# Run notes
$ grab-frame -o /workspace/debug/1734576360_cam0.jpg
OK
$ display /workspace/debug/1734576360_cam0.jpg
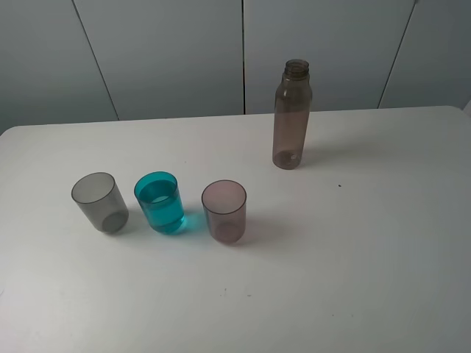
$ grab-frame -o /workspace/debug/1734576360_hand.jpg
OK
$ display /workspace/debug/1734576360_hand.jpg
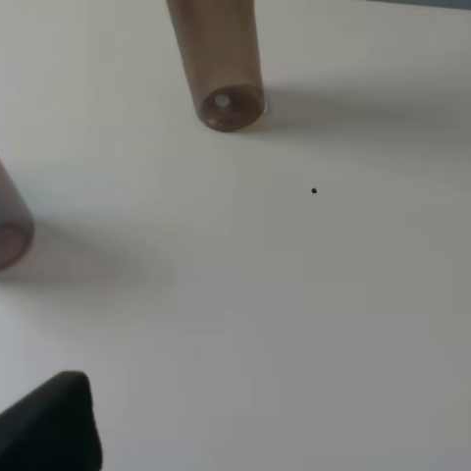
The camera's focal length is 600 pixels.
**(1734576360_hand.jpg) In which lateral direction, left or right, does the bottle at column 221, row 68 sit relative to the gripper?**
Left.

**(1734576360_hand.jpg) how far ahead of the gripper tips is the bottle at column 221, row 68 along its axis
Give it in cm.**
Approx. 37.5 centimeters.

